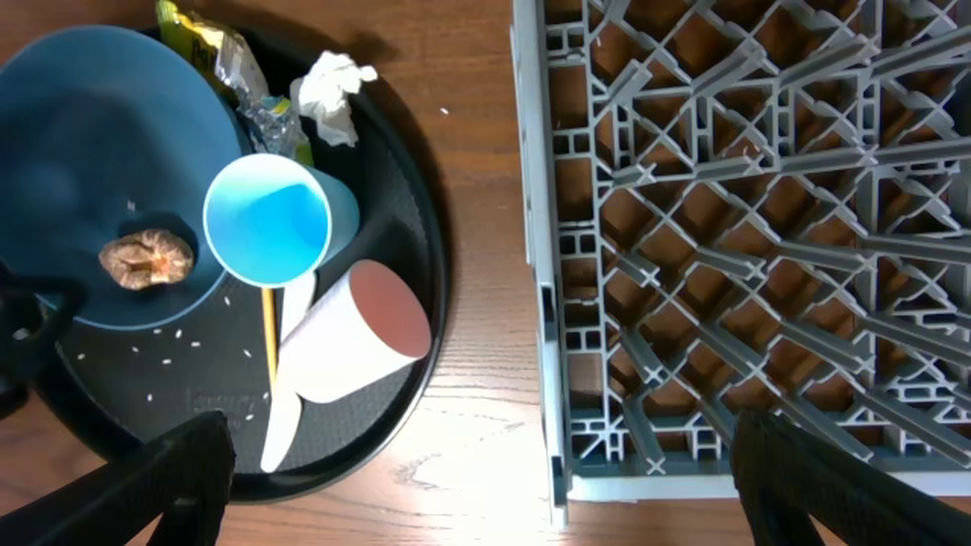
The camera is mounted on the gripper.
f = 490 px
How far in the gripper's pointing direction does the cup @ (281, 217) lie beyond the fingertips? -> 25.5 centimetres
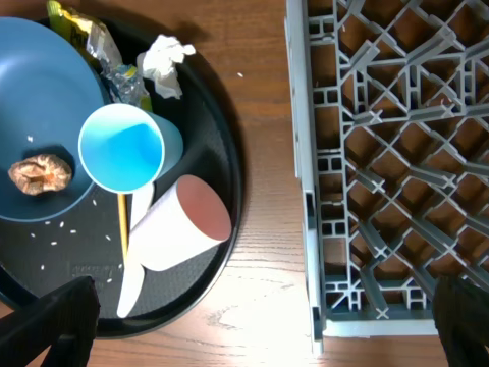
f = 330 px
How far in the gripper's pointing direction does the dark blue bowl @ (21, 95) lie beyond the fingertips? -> 30.2 centimetres
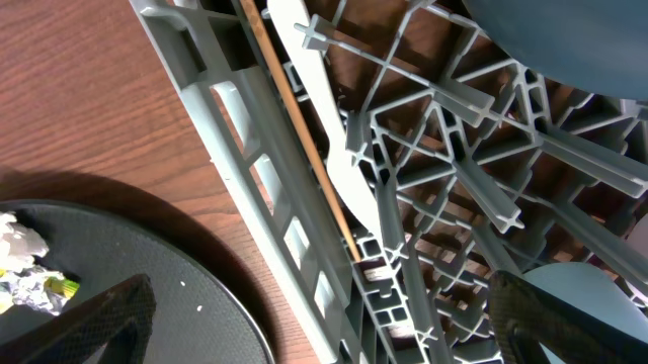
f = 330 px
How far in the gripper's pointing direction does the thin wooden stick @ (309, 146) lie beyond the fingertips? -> 13.2 centimetres
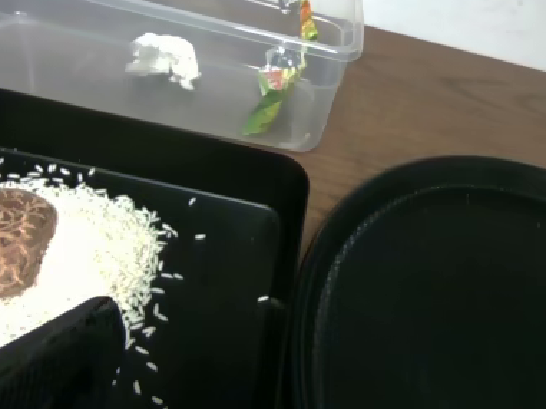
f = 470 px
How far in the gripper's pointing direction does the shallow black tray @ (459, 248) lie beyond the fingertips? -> 19.9 centimetres
